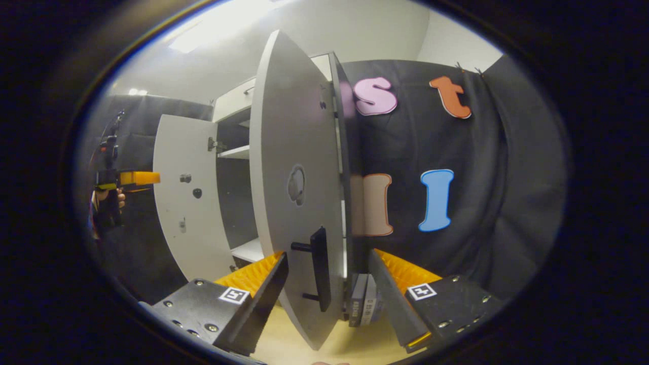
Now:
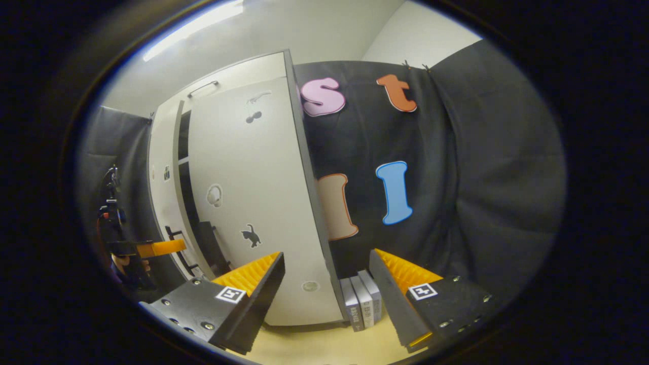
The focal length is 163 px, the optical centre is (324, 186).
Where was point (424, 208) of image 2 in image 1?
[462, 221]
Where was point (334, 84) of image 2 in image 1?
[386, 84]
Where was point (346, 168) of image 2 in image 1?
[391, 169]
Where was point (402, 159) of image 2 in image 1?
[450, 167]
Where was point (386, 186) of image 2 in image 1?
[428, 193]
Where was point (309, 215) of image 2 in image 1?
[339, 210]
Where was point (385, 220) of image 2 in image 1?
[421, 226]
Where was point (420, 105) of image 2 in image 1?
[474, 111]
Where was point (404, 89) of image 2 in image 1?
[459, 93]
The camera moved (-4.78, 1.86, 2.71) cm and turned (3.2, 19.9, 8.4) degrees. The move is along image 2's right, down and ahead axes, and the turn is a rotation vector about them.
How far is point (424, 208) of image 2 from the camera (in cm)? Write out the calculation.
Match in image 1: (462, 221)
Lens distortion: too large to triangulate
Depth ≈ 62.4 cm
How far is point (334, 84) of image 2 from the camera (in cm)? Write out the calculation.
Match in image 1: (386, 84)
Lens distortion: too large to triangulate
Depth ≈ 59.5 cm
